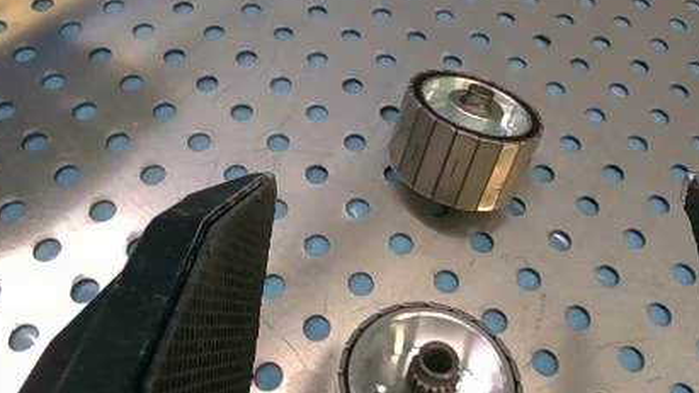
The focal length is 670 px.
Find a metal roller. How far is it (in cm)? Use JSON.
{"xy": [465, 140], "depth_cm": 16.3}
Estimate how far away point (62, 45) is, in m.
0.20
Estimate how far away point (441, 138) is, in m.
0.17
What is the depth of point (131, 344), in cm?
6.3
